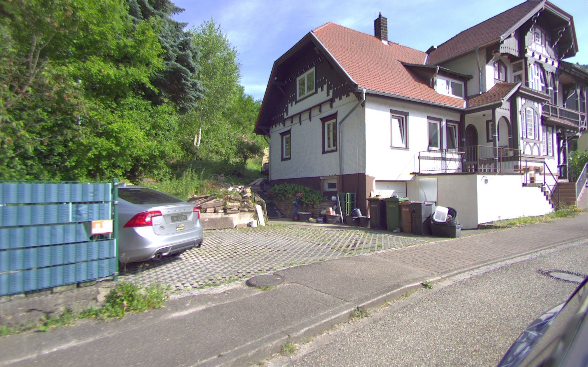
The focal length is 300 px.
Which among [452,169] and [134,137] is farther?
[452,169]

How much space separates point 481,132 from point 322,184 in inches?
334

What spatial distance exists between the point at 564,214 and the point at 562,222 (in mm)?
2784

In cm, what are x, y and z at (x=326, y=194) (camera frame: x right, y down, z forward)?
(165, 63, 1364)

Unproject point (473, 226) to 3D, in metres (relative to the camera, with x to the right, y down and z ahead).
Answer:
(6.51, 1.57, 10.76)

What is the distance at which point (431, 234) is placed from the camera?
8.37 meters

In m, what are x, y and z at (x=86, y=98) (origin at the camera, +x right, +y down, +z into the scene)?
(-6.39, -2.45, 9.53)

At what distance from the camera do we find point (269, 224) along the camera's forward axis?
1107cm

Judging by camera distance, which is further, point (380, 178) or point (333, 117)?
point (333, 117)

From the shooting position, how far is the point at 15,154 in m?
8.14

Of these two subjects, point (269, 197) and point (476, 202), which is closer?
point (476, 202)

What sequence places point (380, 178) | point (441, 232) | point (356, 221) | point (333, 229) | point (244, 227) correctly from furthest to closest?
point (380, 178)
point (356, 221)
point (244, 227)
point (333, 229)
point (441, 232)

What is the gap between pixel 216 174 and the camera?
1637 cm

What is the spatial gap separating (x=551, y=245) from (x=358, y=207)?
5894mm

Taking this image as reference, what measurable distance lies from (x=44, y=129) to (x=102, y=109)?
180 centimetres

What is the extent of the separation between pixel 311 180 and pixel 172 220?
10.2m

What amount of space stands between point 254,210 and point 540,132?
1421 cm

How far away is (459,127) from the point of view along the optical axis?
1448 cm

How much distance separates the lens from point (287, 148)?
17751mm

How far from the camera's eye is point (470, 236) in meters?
8.04

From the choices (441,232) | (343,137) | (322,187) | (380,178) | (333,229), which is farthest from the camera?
(322,187)

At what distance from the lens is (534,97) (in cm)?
1456

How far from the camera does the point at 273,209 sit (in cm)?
1369
